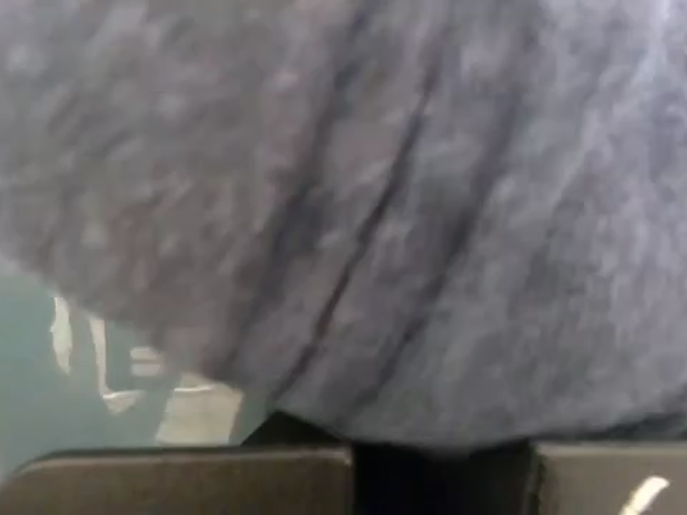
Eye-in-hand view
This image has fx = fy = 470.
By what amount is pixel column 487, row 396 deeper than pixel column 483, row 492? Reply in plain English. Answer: Pixel column 487, row 396 sits 2.5 cm further back.
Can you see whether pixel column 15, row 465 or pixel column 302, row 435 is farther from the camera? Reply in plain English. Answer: pixel column 15, row 465
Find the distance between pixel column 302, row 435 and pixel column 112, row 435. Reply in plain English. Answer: About 9.0 cm, straight-line.
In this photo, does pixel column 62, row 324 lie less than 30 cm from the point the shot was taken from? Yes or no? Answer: Yes.
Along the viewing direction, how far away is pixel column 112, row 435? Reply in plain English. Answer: That's 12.4 cm.
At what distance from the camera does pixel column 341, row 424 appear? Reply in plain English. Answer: 6.2 cm from the camera.
